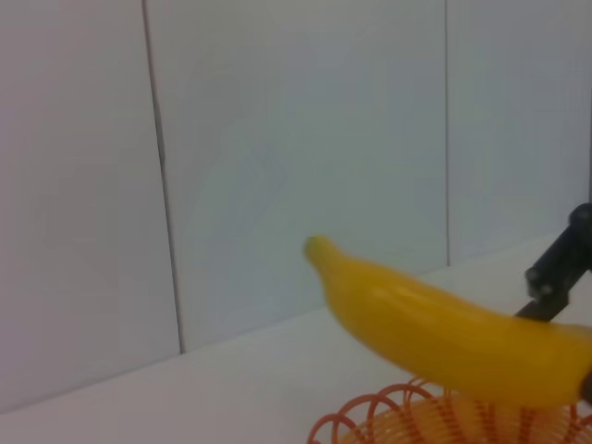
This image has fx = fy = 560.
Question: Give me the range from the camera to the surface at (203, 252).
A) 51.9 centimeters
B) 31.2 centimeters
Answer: A)

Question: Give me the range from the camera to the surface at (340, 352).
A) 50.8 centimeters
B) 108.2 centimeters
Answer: A)

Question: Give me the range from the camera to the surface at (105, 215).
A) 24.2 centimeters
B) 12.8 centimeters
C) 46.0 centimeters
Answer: C)

